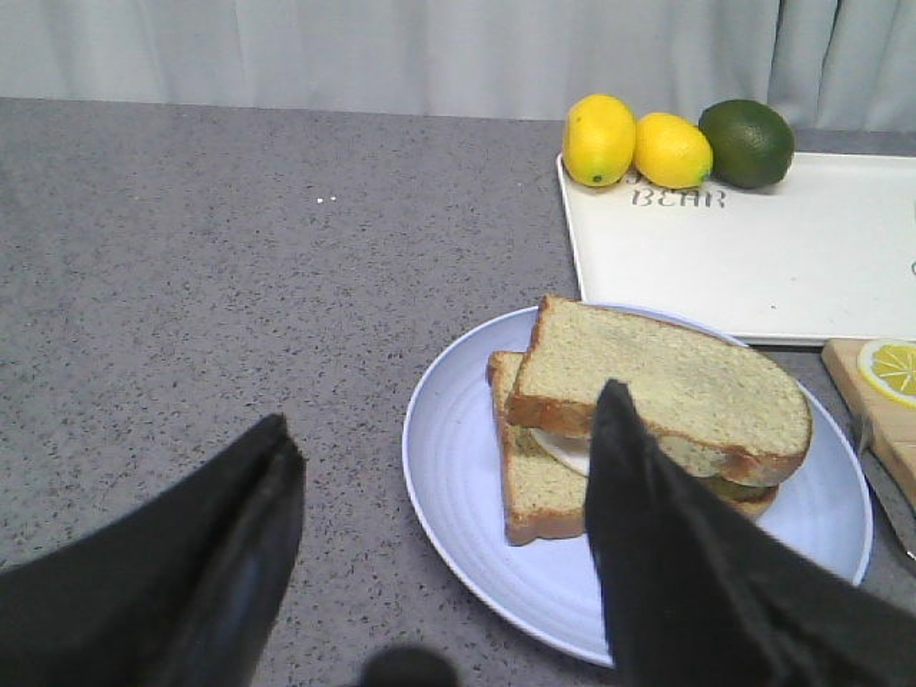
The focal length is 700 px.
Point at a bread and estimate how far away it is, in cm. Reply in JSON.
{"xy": [723, 408], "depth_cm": 34.1}
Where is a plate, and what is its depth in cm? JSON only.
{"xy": [538, 586], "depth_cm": 32.4}
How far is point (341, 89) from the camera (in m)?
0.707
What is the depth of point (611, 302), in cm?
47.9
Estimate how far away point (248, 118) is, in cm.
70.4
